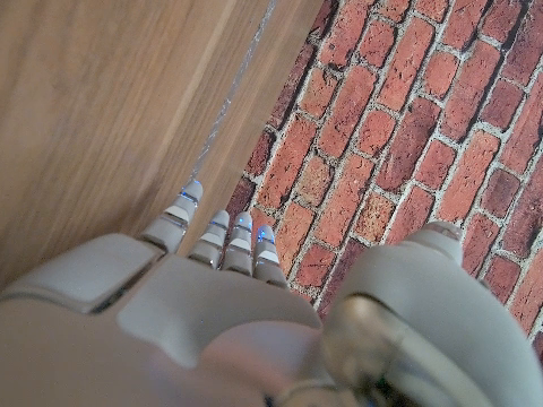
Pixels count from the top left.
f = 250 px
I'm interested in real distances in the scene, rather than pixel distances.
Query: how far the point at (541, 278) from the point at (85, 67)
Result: Estimated: 76.0 centimeters.
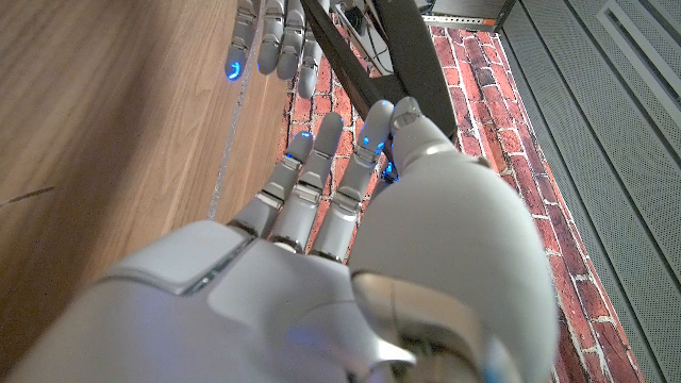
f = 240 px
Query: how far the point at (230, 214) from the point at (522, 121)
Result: Estimated: 93.3 centimeters.
